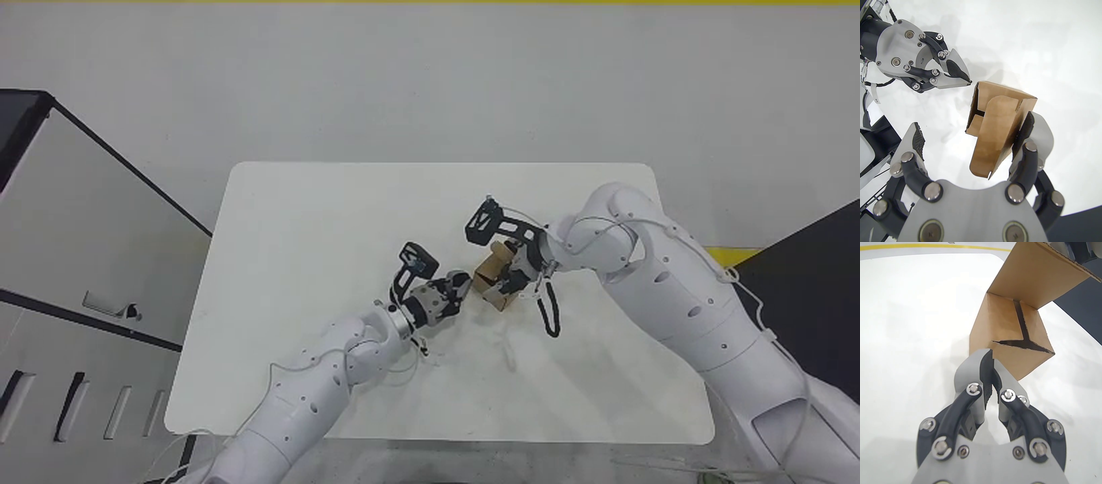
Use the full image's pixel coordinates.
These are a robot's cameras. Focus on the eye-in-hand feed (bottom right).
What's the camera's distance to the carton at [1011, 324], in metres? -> 0.134 m
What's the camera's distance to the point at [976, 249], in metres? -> 2.208 m
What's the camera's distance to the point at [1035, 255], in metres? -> 0.102 m
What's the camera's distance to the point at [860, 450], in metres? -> 0.113 m
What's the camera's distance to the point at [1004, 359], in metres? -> 0.142 m
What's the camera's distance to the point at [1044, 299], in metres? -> 0.152 m
